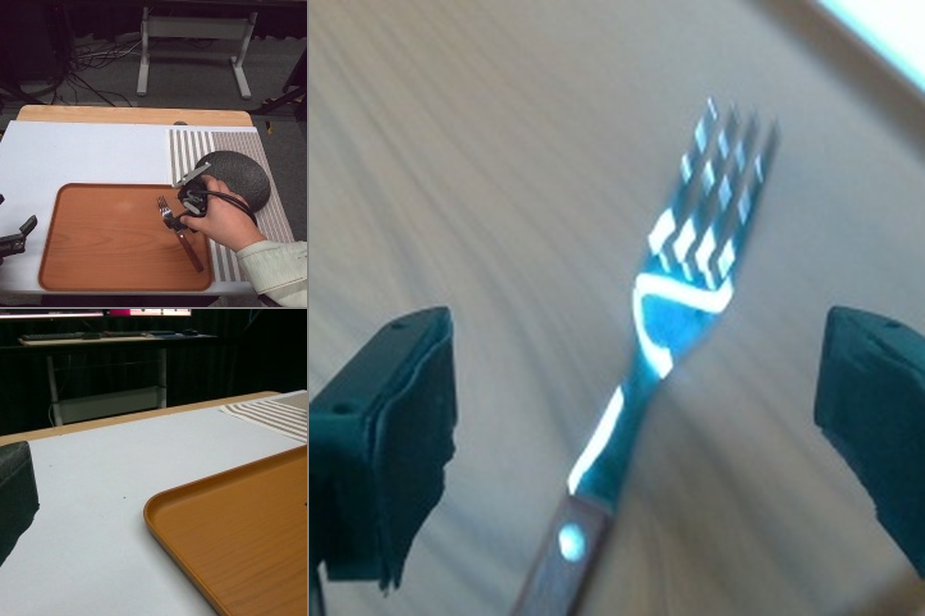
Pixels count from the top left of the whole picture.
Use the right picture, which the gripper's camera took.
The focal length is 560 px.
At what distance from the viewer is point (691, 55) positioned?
0.17 metres

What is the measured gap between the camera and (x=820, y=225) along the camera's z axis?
160 millimetres

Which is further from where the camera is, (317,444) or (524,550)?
(524,550)

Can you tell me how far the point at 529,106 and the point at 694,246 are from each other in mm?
68

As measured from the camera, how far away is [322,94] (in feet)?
0.59

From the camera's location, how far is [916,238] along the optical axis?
15.7 cm

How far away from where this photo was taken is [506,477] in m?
0.15

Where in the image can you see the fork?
[660, 320]

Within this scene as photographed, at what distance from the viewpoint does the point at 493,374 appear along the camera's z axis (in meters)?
0.16

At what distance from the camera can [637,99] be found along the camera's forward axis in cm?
17.1

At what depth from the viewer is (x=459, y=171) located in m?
0.17

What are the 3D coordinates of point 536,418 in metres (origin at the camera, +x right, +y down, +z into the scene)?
(-0.022, 0.031, 0.154)

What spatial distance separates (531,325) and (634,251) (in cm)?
3.6

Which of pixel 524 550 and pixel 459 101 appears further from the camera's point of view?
pixel 459 101

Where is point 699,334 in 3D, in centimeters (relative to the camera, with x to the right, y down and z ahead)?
(2.2, 0.7, 15.6)

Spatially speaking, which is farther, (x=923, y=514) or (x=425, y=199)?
(x=425, y=199)

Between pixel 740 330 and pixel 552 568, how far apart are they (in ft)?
0.26

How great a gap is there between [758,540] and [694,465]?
2.4 cm
